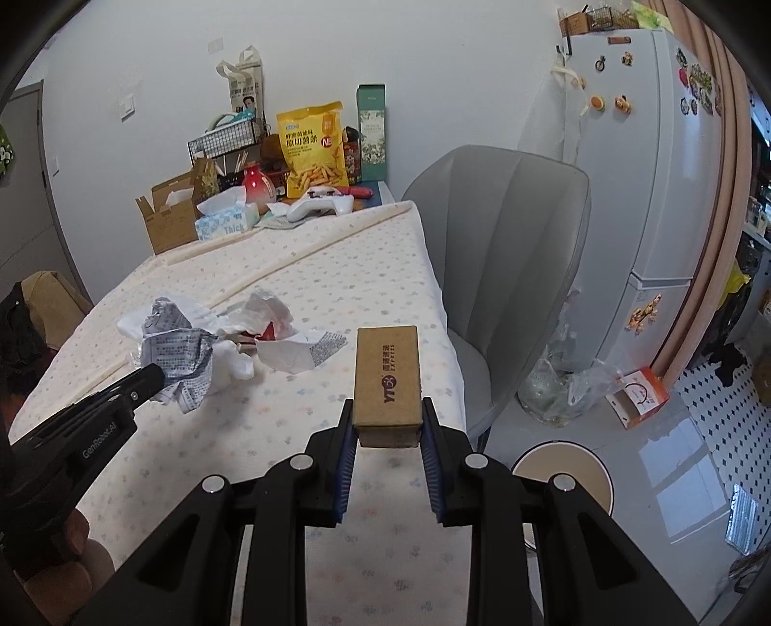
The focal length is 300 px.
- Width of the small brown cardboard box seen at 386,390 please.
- roughly 25 mm
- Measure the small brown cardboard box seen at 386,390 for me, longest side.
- Estimated 50 mm.
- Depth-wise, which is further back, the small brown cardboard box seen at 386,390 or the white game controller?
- The white game controller, by depth.
